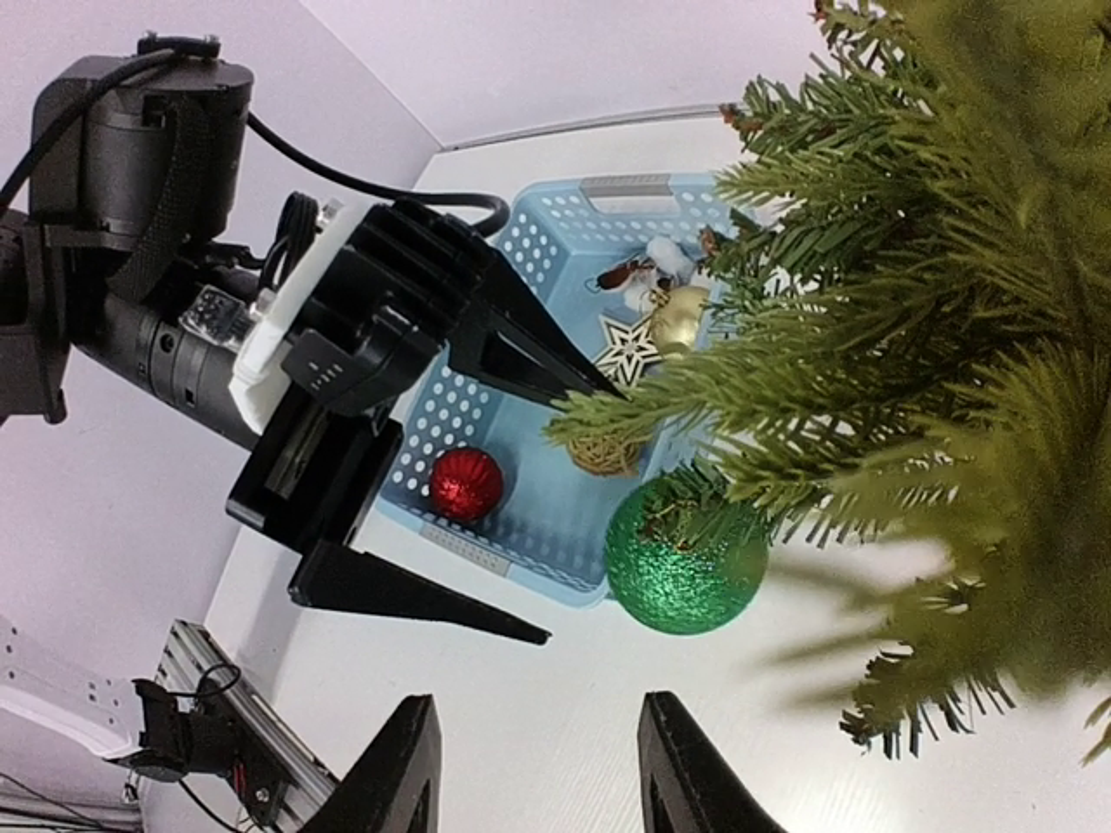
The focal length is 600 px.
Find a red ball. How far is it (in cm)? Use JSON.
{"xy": [469, 485], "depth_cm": 43.1}
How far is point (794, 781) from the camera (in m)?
0.274
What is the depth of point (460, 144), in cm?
79.8
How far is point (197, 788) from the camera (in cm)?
50.6
